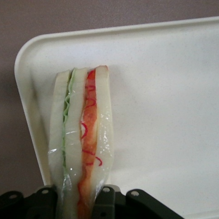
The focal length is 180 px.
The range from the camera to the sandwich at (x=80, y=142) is 11.8cm.
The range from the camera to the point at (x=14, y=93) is 17.3cm.
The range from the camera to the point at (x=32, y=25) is 15.8cm.
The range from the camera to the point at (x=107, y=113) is 13.1cm.
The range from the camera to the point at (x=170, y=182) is 22.7cm.
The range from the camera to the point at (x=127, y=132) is 19.8cm.
